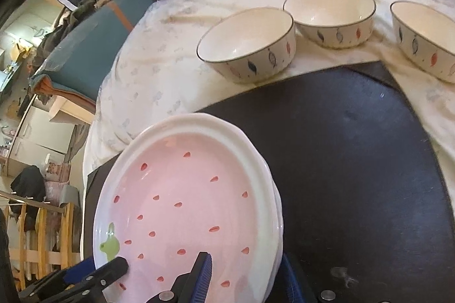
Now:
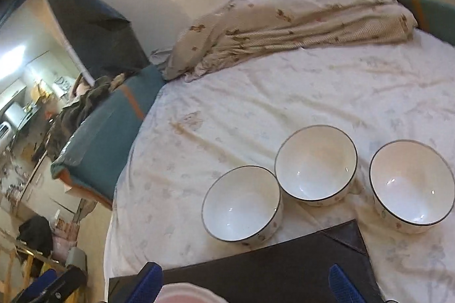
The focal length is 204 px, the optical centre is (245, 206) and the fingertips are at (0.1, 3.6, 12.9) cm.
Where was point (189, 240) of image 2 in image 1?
[179, 97]
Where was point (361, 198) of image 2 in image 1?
[384, 45]
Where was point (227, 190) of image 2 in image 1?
[229, 36]
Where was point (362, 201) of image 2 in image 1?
[386, 47]
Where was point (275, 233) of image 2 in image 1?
[286, 69]
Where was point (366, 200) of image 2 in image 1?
[390, 46]
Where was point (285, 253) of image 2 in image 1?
[301, 86]
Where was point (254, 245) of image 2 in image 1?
[260, 79]
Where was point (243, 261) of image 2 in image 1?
[246, 98]
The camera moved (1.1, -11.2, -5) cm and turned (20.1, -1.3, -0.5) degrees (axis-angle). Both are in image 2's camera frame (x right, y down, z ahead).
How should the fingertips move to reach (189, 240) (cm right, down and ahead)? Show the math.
In image 1: (179, 97)
Lens distortion: too large to triangulate
Estimated depth: about 31.6 cm
Right of the camera: about -9.1 cm
Down from the camera: about 5.6 cm
Offset = (right, down, depth) - fingertips = (-9.1, 5.6, 31.6) - (0.1, 3.6, 12.9) = (-9.2, 2.0, 18.7) cm
If I closed now, would that point be between the fingertips? no
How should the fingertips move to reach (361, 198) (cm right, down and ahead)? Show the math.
In image 1: (384, 45)
Lens distortion: too large to triangulate
Estimated depth: about 22.6 cm
Right of the camera: about 14.6 cm
Down from the camera: about -0.9 cm
Offset = (right, down, depth) - fingertips = (14.6, -0.9, 22.6) - (0.1, 3.6, 12.9) = (14.5, -4.5, 9.7) cm
If I closed now, would that point be between the fingertips? no
